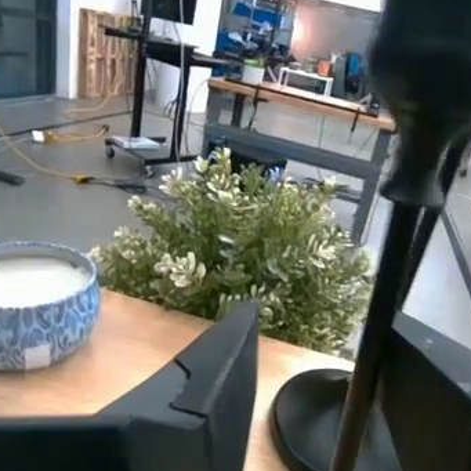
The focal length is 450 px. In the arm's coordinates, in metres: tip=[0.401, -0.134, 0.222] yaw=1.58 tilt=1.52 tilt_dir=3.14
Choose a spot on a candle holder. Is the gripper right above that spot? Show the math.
Candle holder: pixel (408, 200)
Spot straight below the gripper: below the picture
Gap right in the picture ≈ 0.006 m
Gap up in the picture ≈ -0.021 m, ignoring height (the point only appears above the landing spot because of the viewpoint)
Picture right, in the arm's axes = (cos(yaw), sin(yaw)) = (cos(1.58), sin(1.58)) = (-0.009, 1.000)
Picture up, in the arm's axes = (-sin(yaw), cos(yaw)) = (-1.000, -0.009)
Move = gap right × picture right + gap up × picture up = 0.006 × (-0.009, 1.000) + (-0.021) × (-1.000, -0.009) = (0.021, 0.006) m
Target = tip + move = (0.401, -0.134) + (0.021, 0.006) = (0.422, -0.128) m
Distance to move = √(0.021² + 0.006²) = 0.022 m
Lined up (within 0.02 m)? 0.022 ≥ 0.02, so no
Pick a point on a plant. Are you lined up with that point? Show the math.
Plant: pixel (243, 263)
Spot straight below the gripper: below the picture
Gap right in the picture ≈ -0.023 m
Gap up in the picture ≈ 0.140 m
Picture right, in the arm's axes = (cos(yaw), sin(yaw)) = (cos(1.58), sin(1.58)) = (-0.009, 1.000)
Picture up, in the arm's axes = (-sin(yaw), cos(yaw)) = (-1.000, -0.009)
Move = gap right × picture right + gap up × picture up = -0.023 × (-0.009, 1.000) + 0.140 × (-1.000, -0.009) = (-0.140, -0.024) m
Target = tip + move = (0.401, -0.134) + (-0.140, -0.024) = (0.261, -0.158) m
Distance to move = √((-0.140)² + (-0.024)²) = 0.142 m
Lined up (within 0.02 m)? 0.142 ≥ 0.02, so no
